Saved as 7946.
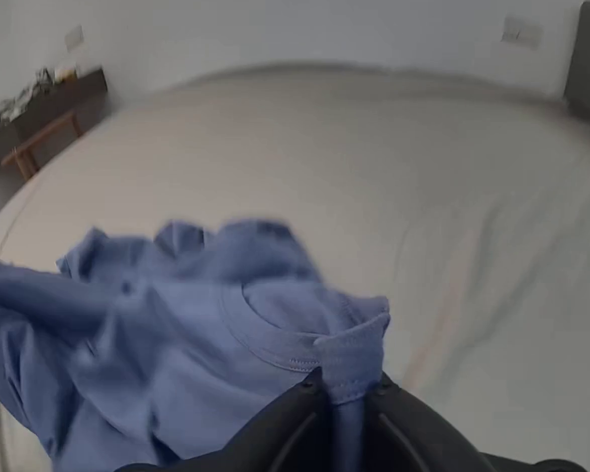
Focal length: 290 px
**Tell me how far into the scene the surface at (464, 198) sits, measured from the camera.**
34.0 centimetres

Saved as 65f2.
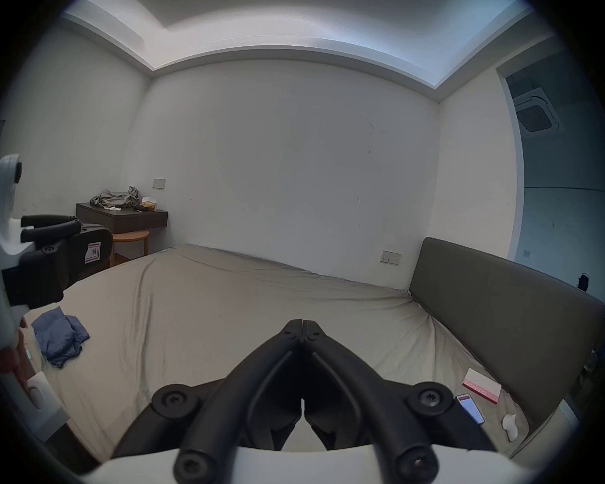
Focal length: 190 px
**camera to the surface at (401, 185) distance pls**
133.0 centimetres

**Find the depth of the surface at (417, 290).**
126.4 centimetres

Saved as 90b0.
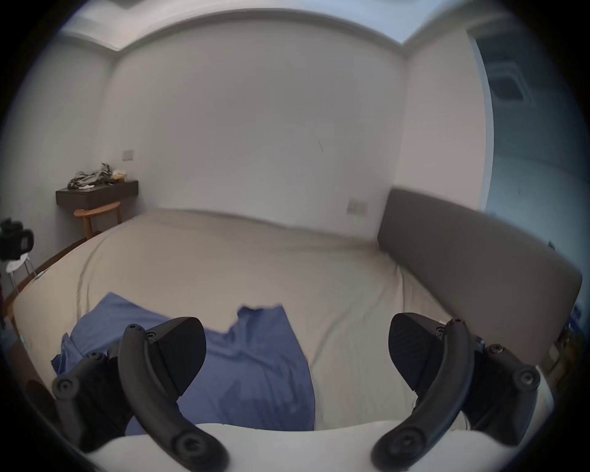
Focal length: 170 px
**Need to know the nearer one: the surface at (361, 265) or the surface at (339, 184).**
the surface at (361, 265)

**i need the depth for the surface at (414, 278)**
88.9 centimetres

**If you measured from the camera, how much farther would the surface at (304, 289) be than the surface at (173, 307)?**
24.6 centimetres

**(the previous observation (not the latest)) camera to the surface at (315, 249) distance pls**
143.9 centimetres

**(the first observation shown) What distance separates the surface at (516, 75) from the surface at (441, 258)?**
116.2 centimetres

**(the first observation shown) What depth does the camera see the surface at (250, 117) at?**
65.3 centimetres

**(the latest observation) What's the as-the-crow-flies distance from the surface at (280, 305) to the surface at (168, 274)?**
45.6 centimetres

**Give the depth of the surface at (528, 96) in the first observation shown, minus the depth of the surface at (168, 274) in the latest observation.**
17.9 centimetres

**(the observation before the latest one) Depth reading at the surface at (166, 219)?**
143.5 centimetres

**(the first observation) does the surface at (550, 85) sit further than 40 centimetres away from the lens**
yes

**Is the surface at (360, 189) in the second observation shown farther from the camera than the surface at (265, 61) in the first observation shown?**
yes

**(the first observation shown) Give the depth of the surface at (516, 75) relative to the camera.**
82.0 centimetres

